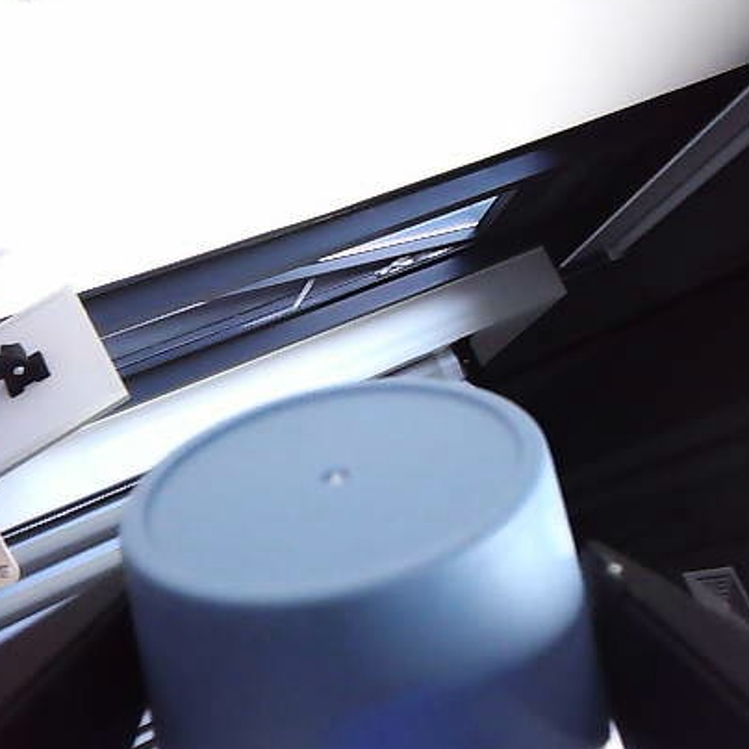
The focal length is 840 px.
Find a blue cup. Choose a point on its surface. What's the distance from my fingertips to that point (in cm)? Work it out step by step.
Where the fingertips would meet: pixel (372, 575), depth ≈ 13.3 cm
Blue cup: pixel (362, 570), depth ≈ 9.0 cm
Ahead = object depth - fingertip depth = 9.0 - 13.3 = -4.3 cm
Right of the fingertips ≈ -0.1 cm
Down from the fingertips ≈ -0.9 cm
Straight-line distance = sqrt(ahead^2 + right^2 + down^2) = sqrt((-4.3)^2 + (-0.1)^2 + (-0.9)^2) = 4.4 cm
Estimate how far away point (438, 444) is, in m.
0.11
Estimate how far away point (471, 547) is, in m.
0.09
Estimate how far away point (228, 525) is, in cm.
10.1
